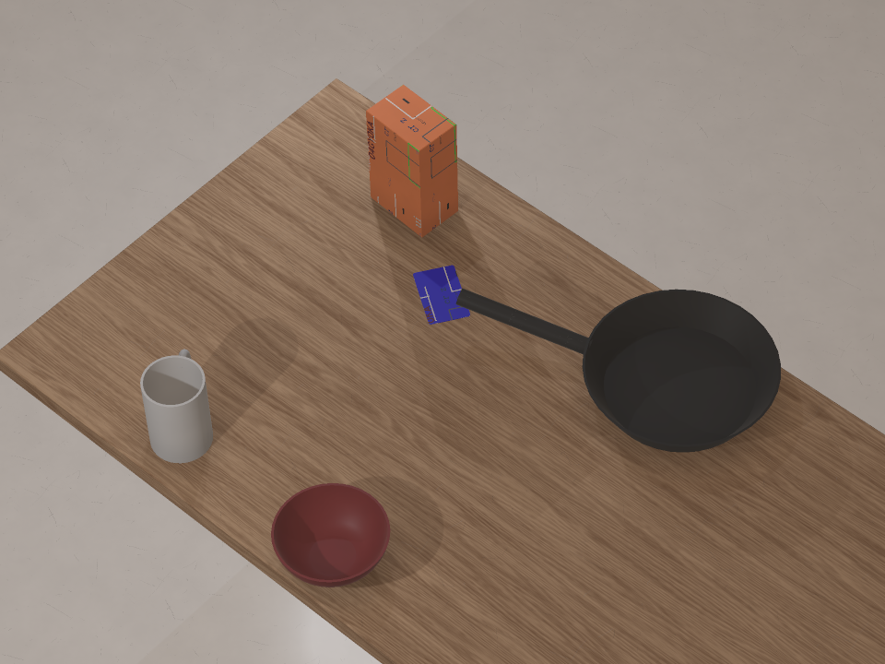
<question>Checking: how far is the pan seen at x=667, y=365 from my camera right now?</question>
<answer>Roughly 3.33 m.</answer>
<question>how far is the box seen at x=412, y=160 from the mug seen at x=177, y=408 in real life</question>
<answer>Somewhere around 0.45 m.</answer>
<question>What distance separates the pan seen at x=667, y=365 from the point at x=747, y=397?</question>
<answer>Straight line: 0.11 m.</answer>
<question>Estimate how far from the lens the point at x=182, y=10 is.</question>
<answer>That's 4.81 m.</answer>
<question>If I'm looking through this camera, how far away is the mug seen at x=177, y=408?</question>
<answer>Somewhere near 3.17 m.</answer>
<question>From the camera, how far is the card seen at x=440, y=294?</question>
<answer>Looks like 3.41 m.</answer>
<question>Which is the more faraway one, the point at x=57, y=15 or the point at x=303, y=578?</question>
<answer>Probably the point at x=57, y=15.</answer>
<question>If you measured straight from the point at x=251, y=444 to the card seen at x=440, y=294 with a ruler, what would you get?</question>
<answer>Approximately 0.32 m.</answer>
